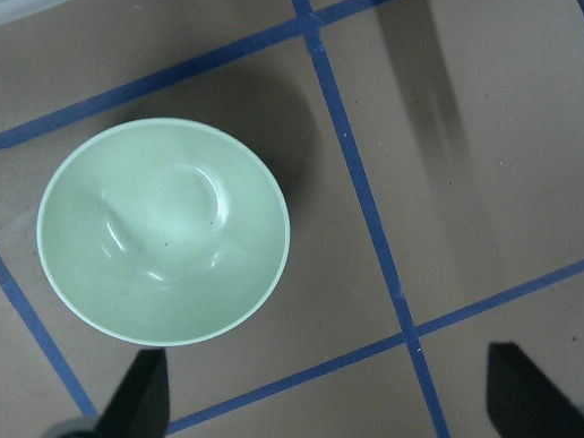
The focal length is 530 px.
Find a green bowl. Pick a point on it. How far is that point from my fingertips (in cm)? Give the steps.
Where the fingertips would meet: at (323, 355), depth ~ 16.0 cm
Green bowl: at (163, 231), depth ~ 33.8 cm
Ahead = object depth - fingertip depth = 33.8 - 16.0 = 17.8 cm
Right of the fingertips ~ -9.0 cm
Down from the fingertips ~ -1.6 cm
Distance = sqrt(ahead**2 + right**2 + down**2) = sqrt(17.8**2 + (-9.0)**2 + (-1.6)**2) = 20.0 cm
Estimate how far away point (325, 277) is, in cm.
37.1
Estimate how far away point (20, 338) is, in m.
0.354
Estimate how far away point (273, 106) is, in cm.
33.0
